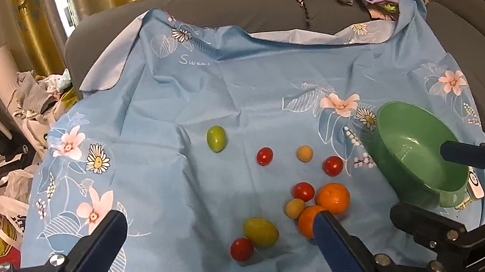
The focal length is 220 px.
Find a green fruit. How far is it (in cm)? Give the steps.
Position in the image: (261, 232)
Edges: (251, 241), (270, 221)
Size in pixels = sqrt((270 - 251)**2 + (241 - 221)**2) = 28 px
Real size ~ 3.2 cm
Distance from the camera = focal length * real size / size in pixels = 220 * 3.2 / 28 = 25.1 cm
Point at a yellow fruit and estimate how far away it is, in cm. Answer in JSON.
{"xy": [295, 206], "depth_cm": 27.0}
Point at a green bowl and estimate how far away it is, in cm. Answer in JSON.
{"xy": [409, 136], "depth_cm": 33.1}
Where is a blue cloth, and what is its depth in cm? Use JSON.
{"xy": [131, 150], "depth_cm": 36.2}
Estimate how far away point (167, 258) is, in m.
0.253
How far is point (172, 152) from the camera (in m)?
0.335
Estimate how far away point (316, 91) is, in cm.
40.7
